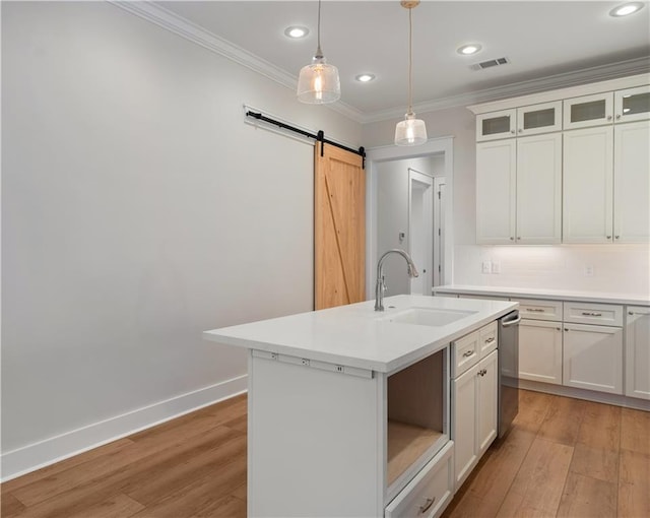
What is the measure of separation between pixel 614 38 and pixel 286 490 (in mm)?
3852

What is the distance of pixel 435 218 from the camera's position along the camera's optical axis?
6996 millimetres

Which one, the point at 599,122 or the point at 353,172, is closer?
the point at 599,122

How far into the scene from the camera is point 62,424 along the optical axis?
2.44m

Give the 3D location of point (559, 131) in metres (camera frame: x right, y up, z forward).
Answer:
(2.03, 1.11, 3.68)

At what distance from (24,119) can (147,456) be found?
6.53ft

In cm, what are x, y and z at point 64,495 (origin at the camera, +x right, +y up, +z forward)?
(-127, -116, 207)

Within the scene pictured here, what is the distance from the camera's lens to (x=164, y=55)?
117 inches

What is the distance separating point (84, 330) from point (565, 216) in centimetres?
377

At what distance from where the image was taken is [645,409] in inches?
128

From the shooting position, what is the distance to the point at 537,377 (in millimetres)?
3617

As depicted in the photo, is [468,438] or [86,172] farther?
[86,172]

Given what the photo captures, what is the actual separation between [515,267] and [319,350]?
3337 millimetres

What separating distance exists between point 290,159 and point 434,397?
2.76m

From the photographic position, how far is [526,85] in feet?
13.5

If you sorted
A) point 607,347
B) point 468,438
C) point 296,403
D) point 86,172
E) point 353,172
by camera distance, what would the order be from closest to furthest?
1. point 296,403
2. point 468,438
3. point 86,172
4. point 607,347
5. point 353,172

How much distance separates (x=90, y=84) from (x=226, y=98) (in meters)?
1.10

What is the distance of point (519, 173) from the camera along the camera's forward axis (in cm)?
388

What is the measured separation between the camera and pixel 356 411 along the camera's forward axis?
1.48 metres

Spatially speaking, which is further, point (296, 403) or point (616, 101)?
point (616, 101)

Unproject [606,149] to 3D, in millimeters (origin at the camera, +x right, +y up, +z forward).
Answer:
(2308, 894, 3471)

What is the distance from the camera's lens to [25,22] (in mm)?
2273

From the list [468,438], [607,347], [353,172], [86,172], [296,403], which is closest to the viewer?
[296,403]
